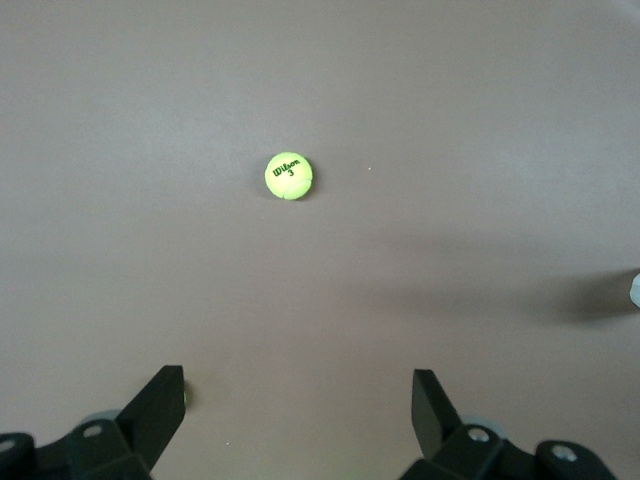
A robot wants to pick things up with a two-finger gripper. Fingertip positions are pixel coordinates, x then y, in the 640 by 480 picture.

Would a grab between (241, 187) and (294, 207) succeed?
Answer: No

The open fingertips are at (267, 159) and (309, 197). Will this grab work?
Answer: Yes

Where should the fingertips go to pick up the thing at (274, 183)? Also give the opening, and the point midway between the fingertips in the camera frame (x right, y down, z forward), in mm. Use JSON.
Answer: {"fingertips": [[282, 204], [297, 147]], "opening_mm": 86, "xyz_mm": [-49, -100, 575]}

